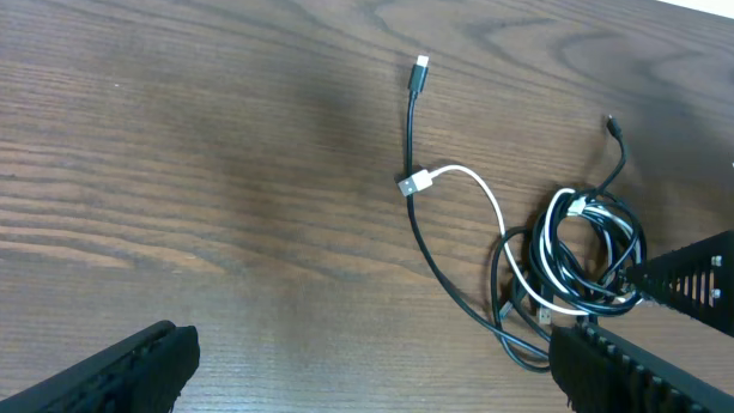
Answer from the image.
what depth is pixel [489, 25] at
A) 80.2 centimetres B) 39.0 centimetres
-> B
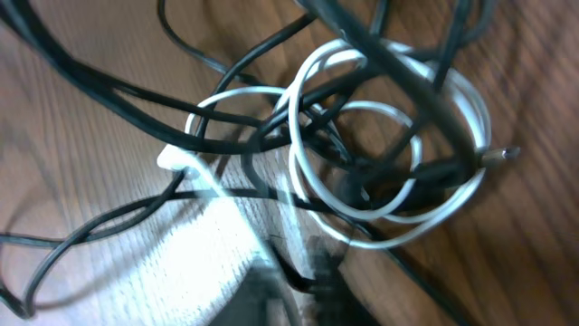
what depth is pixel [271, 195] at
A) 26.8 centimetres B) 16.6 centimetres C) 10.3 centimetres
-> B
